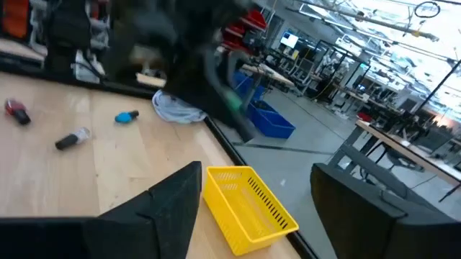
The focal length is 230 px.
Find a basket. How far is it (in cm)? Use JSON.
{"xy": [248, 205], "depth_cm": 45.0}
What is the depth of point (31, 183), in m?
0.31
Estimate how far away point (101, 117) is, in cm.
49.8
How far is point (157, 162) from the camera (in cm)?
45.4
